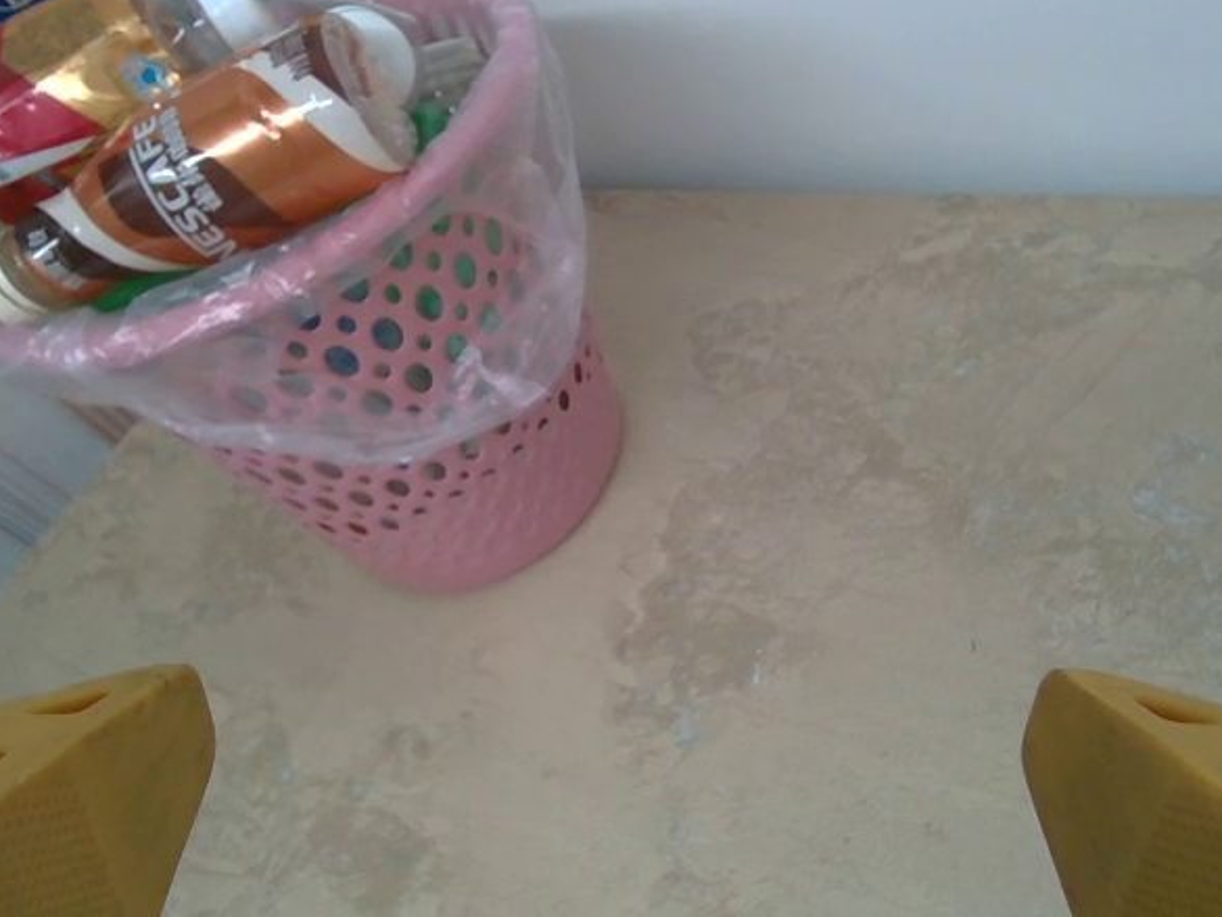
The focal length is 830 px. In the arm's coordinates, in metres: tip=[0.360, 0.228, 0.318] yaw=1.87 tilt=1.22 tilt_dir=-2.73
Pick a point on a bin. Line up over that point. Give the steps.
Bin: pixel (481, 489)
Spot straight below the gripper: below the image
Offset right in the image ~ -0.130 m
Offset up in the image ~ 0.197 m
Image right, in the arm's axes = (cos(yaw), sin(yaw)) = (cos(1.87), sin(1.87)) = (-0.295, 0.956)
Image up, in the arm's axes = (-sin(yaw), cos(yaw)) = (-0.956, -0.295)
Move = offset right * image right + offset up * image up = -0.130 * (-0.295, 0.956) + 0.197 * (-0.956, -0.295) = (-0.150, -0.182) m
Target = tip + move = (0.360, 0.228) + (-0.150, -0.182) = (0.210, 0.046) m
Distance to move = sqrt((-0.150)**2 + (-0.182)**2) = 0.236 m
Lined up to begin with (within 0.02 m)? 0.236 >= 0.02, so no
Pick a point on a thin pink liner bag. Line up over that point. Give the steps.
Thin pink liner bag: pixel (512, 270)
Spot straight below the gripper: below the image
Offset right in the image ~ -0.071 m
Offset up in the image ~ 0.213 m
Image right, in the arm's axes = (cos(yaw), sin(yaw)) = (cos(1.87), sin(1.87)) = (-0.295, 0.956)
Image up, in the arm's axes = (-sin(yaw), cos(yaw)) = (-0.956, -0.295)
Move = offset right * image right + offset up * image up = -0.071 * (-0.295, 0.956) + 0.213 * (-0.956, -0.295) = (-0.183, -0.131) m
Target = tip + move = (0.360, 0.228) + (-0.183, -0.131) = (0.177, 0.097) m
Distance to move = sqrt((-0.183)**2 + (-0.131)**2) = 0.225 m
Lined up to begin with (within 0.02 m)? 0.225 >= 0.02, so no
